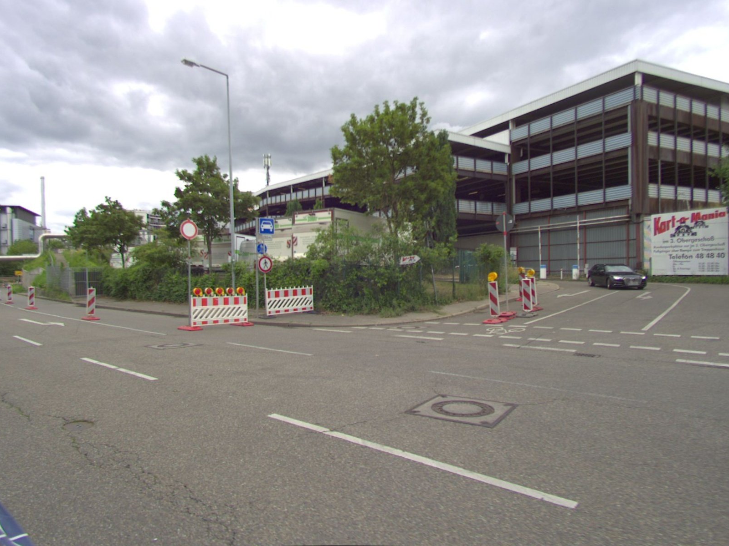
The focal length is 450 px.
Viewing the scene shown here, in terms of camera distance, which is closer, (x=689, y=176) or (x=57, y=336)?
(x=57, y=336)

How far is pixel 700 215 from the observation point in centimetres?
3232

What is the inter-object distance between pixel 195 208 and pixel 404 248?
15.7 m

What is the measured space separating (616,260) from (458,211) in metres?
13.4

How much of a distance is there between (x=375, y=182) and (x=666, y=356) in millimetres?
15931

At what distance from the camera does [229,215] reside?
24.5 metres

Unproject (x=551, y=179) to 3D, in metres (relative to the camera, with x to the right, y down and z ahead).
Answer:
(19.81, -9.71, 49.31)

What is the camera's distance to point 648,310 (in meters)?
16.0

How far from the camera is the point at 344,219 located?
18.9 meters

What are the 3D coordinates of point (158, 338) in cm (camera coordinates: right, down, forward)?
(-508, 158, 1095)

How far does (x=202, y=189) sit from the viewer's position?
25.4 meters

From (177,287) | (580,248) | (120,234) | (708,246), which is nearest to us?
(177,287)

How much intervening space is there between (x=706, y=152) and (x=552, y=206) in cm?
1343

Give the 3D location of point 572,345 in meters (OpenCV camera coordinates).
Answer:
(4.30, 1.47, 9.69)

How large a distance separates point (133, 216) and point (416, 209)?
2526 cm

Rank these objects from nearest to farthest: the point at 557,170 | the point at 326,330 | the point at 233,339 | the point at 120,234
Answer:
the point at 233,339, the point at 326,330, the point at 120,234, the point at 557,170

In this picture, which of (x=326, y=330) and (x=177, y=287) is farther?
(x=177, y=287)

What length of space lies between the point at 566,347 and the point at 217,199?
18948mm

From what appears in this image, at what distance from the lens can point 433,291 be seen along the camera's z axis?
59.5 ft

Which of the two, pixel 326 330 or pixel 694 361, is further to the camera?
pixel 326 330

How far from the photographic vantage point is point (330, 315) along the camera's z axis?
16.2 metres

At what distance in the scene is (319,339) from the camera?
11.0 meters

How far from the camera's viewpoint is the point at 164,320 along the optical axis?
16353mm
